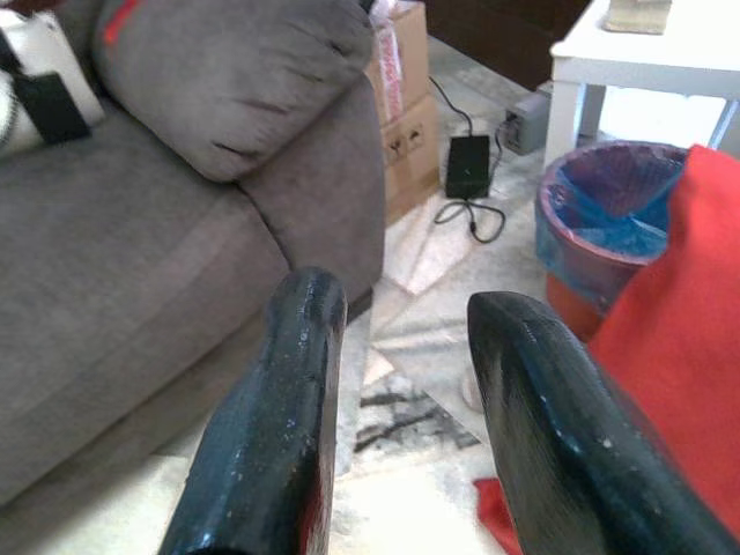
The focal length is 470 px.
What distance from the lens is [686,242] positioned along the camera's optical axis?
1.108 ft

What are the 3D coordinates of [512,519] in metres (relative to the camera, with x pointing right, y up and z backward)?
(0.024, -0.041, -0.079)

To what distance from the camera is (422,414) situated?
0.784 meters

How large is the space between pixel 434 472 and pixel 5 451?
554mm

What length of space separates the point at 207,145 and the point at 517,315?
51.1cm

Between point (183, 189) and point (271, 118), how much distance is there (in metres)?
0.148

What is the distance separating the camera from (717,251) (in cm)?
32.0

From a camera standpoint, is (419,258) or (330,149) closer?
(330,149)

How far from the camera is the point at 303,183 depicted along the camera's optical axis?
0.635 m

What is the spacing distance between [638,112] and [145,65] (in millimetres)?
1049

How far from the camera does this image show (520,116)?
1081mm

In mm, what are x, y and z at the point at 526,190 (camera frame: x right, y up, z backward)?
(356, 199, -1080)

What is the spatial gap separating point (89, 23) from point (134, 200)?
0.399m

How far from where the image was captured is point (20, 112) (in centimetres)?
65.8

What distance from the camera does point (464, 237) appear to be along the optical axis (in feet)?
3.338

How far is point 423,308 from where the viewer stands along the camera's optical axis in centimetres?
91.7

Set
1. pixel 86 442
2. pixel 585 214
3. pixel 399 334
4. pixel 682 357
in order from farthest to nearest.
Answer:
pixel 399 334
pixel 585 214
pixel 86 442
pixel 682 357

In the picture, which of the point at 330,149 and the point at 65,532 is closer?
the point at 330,149

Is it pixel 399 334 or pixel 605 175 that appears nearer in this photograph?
pixel 605 175

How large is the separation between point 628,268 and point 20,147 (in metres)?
0.870

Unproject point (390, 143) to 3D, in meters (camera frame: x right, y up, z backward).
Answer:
(0.036, 0.265, -0.937)

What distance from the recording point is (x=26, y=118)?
0.665 m

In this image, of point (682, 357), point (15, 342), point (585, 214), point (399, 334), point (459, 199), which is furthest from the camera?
point (459, 199)
